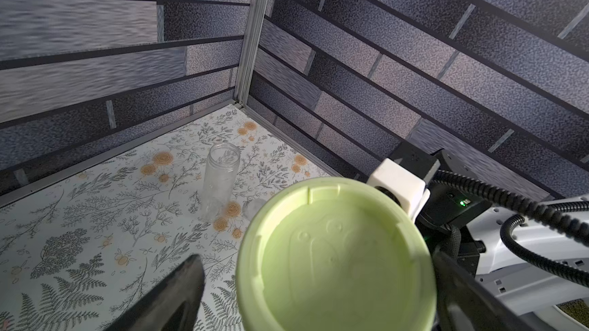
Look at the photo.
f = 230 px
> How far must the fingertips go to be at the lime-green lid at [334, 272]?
0.9 cm.
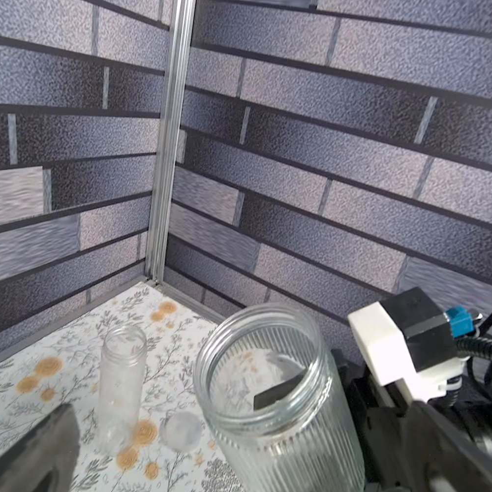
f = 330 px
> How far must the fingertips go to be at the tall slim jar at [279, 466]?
9.0 cm.
